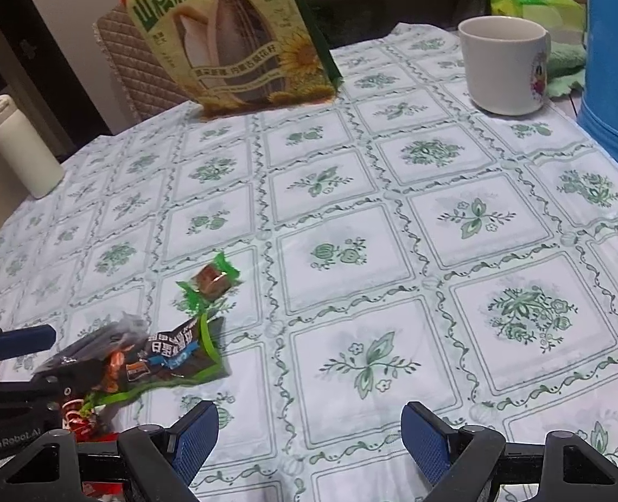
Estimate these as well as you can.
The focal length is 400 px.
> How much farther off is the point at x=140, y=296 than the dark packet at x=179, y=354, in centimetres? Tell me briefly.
About 7.8 cm further away.
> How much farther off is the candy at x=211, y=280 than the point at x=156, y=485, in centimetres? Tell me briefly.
About 21.4 cm further away.
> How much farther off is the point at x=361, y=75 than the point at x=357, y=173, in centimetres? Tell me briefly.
About 14.3 cm further away.
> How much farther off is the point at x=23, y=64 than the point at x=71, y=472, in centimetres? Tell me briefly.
About 226.3 cm further away.
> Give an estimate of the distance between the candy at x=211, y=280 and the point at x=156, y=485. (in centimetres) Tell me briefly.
Approximately 21.8 cm.
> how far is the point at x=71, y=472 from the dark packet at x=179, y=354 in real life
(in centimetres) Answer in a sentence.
It comes to 17.5 cm.
